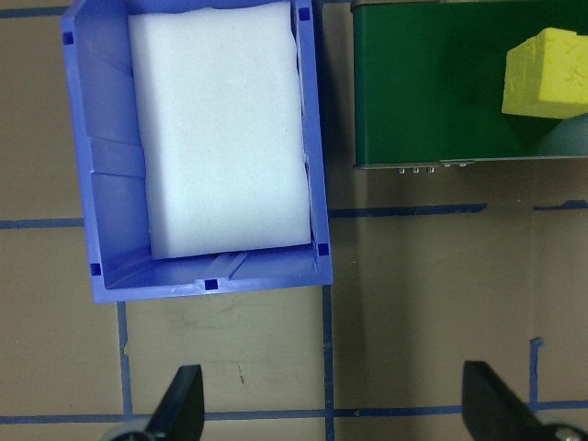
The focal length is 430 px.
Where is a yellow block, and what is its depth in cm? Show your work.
Pixel: (546, 78)
Edges: (545, 29), (545, 117)
Span in the image = 117 - 29 = 88 px
Physical span ≈ 7.7 cm
Depth = focal length * physical span / span in the image = 430 * 7.7 / 88 = 37.6 cm
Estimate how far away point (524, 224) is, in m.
0.486
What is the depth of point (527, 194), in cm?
48.3
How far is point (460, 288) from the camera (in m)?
0.495
